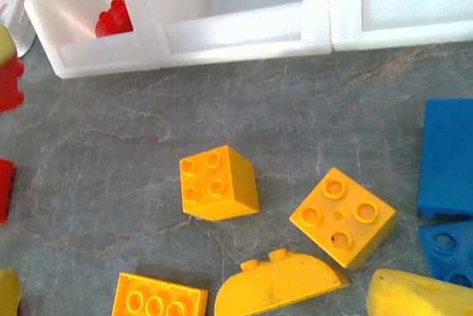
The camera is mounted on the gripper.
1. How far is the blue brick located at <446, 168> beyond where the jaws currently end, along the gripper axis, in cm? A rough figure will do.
roughly 6 centimeters
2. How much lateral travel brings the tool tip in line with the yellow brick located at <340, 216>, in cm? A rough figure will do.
6 centimeters to the right
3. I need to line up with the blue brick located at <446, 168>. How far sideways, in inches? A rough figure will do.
4 inches to the right
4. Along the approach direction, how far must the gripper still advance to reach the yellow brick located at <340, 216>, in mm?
roughly 54 millimeters
